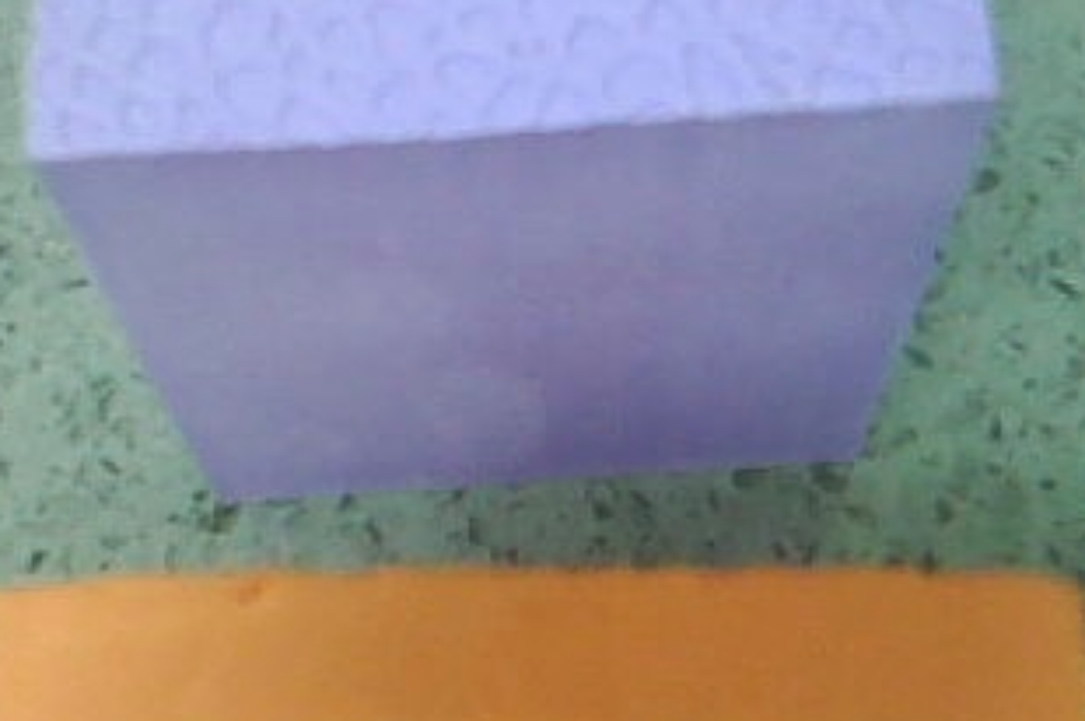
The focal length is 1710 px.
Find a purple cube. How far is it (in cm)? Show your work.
Position in the image: (512, 82)
Edge pixels: (33, 101), (992, 101)
Apparent size = 992 - 33 = 959 px
True size ≈ 5.9 cm
Depth = focal length × true size / apparent size = 1710 × 5.9 / 959 = 10.5 cm
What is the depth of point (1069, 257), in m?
0.166
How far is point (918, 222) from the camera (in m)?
0.118
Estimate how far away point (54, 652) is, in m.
0.085
